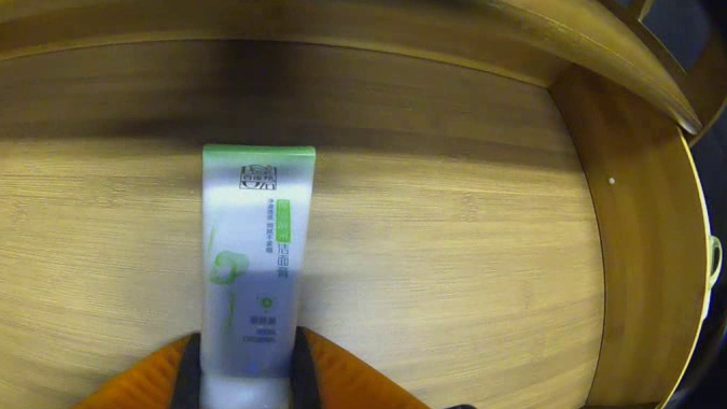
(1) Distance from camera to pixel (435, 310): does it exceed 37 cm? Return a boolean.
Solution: False
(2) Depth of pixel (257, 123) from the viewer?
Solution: Pixel (257, 123) sits about 17.8 cm away.
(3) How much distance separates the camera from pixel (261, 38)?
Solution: Roughly 20.1 cm from the viewpoint.
